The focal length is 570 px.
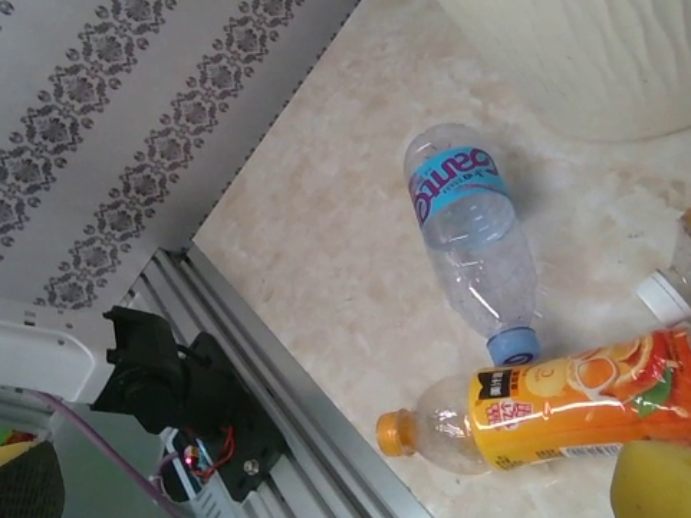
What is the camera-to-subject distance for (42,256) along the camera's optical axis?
0.721m

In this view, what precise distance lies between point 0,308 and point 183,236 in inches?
15.82

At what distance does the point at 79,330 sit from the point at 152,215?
36.0 centimetres

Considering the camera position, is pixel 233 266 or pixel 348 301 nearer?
pixel 348 301

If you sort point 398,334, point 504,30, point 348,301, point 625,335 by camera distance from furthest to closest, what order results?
point 348,301, point 398,334, point 625,335, point 504,30

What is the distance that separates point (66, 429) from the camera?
0.759 m

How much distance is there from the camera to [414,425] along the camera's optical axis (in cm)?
37.0

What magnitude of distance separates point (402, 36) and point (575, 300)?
0.395 m

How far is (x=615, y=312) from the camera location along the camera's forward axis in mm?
370

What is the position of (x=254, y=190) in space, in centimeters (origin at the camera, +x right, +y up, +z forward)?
(-11.4, 8.6, 70.9)

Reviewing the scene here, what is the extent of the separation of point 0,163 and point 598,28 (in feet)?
2.107

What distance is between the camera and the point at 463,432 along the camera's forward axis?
1.111ft

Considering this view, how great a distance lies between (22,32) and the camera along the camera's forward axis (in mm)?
610

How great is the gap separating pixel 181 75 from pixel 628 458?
2.412ft

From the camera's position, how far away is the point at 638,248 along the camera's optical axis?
37.8 cm

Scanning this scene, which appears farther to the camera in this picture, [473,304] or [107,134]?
[107,134]

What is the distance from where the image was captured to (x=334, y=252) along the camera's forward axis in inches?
22.29

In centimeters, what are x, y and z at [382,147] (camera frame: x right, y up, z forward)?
(3.9, 11.6, 58.8)

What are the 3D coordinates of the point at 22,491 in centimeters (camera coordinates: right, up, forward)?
(-4.8, -3.5, 8.3)

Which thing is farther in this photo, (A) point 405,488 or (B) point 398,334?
(B) point 398,334

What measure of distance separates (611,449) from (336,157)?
0.421 metres

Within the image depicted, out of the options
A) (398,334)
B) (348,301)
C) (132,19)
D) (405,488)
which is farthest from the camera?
(132,19)

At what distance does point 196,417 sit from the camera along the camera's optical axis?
0.517 m
